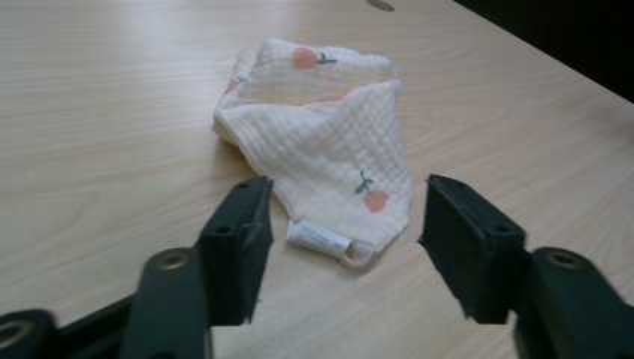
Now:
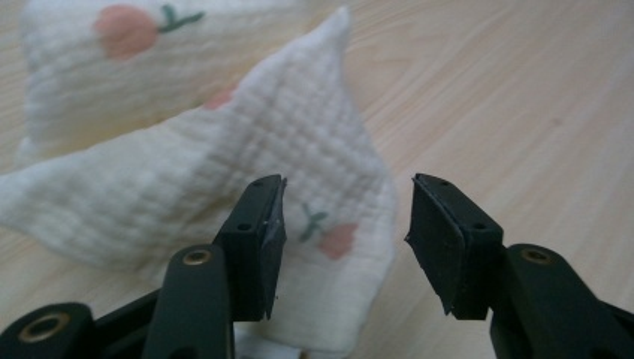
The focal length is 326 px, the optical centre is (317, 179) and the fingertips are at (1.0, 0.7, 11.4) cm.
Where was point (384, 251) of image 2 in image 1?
[403, 216]
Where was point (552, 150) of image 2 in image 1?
[520, 198]
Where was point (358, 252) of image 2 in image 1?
[387, 211]
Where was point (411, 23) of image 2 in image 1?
[433, 109]
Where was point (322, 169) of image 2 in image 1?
[376, 153]
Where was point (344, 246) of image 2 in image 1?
[379, 205]
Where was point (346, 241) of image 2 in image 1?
[380, 203]
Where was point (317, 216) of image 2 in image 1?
[367, 180]
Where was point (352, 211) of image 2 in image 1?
[386, 186]
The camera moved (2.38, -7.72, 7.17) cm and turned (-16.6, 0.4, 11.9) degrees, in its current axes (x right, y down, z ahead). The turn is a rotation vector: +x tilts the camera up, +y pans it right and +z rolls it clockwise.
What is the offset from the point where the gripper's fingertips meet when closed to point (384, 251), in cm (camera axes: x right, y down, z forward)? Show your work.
Same point in image 1: (403, 216)
Lens distortion: small
Without the rotation = (403, 216) rotated by (16.6, -0.4, -11.9) degrees = (398, 103)
Shift in y = 103 - 251 = -148 px
Pixels from centre = 103 - 179 = -76 px
Depth = (focal length * move down - pixels from centre * move ahead) / shift = (326 * (-7.72) - (-76) * 7.17) / (-148) = (-2516.72 - (-544.92)) / (-148) = -1971.8 / (-148) = 13.3 cm
Right of the camera = (x - centre x) * depth / focal length = (384 - 317) * 13.3 / 326 = 2.7 cm
Down from the camera = (y - centre y) * depth / focal length = (251 - 179) * 13.3 / 326 = 2.9 cm
Offset = (right, down, depth) - fingertips = (2.7, 2.9, 13.3) - (1.0, 0.7, 11.4) = (1.7, 2.2, 1.9) cm
Is that point where the fingertips would close? no
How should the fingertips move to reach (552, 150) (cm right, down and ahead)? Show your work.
Same point in image 1: (520, 198)
Lens distortion: small
Without the rotation = (520, 198) rotated by (16.6, -0.4, -11.9) degrees = (515, 58)
Shift in y = 58 - 150 = -92 px
Pixels from centre = 58 - 179 = -121 px
Depth = (focal length * move down - pixels from centre * move ahead) / shift = (326 * (-7.72) - (-121) * 7.17) / (-92) = (-2516.72 - (-867.57)) / (-92) = -1649.15 / (-92) = 17.9 cm
Right of the camera ~ 13.1 cm
Down from the camera ~ -1.6 cm
Offset = (right, down, depth) - fingertips = (13.1, -1.6, 17.9) - (1.0, 0.7, 11.4) = (12.1, -2.3, 6.5) cm
Is that point where the fingertips would close? no
